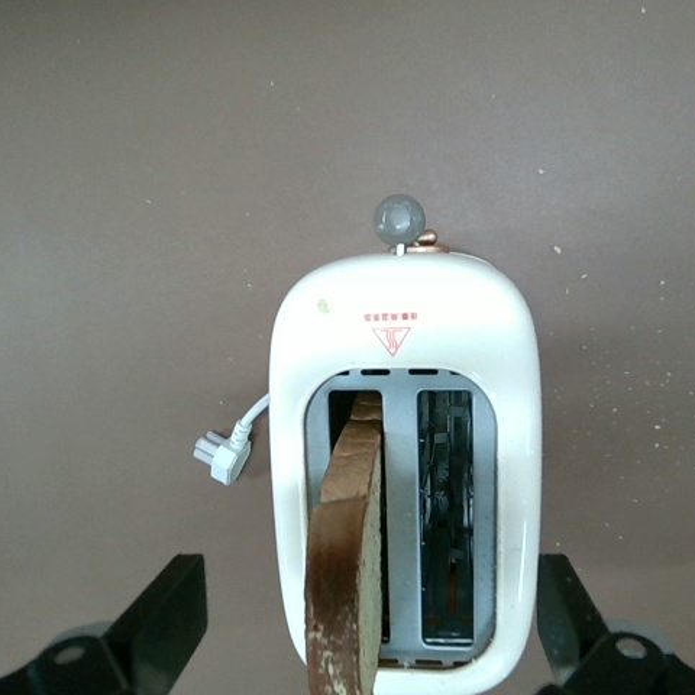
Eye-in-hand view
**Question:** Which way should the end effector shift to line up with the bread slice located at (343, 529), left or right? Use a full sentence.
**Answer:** With the gripper as reference, the bread slice located at (343, 529) sits to the left.

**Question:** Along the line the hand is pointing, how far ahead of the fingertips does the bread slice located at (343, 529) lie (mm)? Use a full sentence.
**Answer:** The gripper's remaining advance to be level with the bread slice located at (343, 529) is 37 millimeters.

